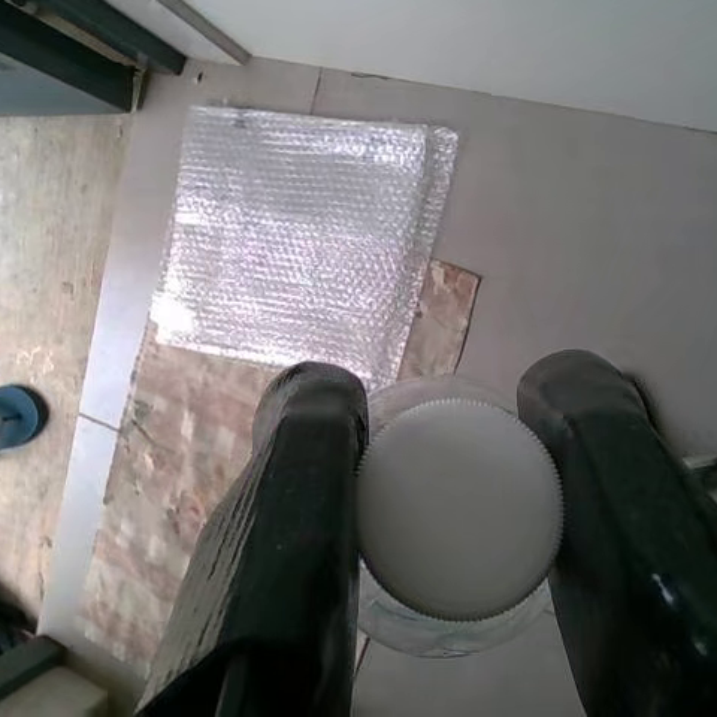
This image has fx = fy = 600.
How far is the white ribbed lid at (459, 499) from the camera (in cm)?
7.4
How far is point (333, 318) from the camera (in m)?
0.668
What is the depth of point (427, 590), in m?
0.073
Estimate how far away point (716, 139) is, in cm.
55.0
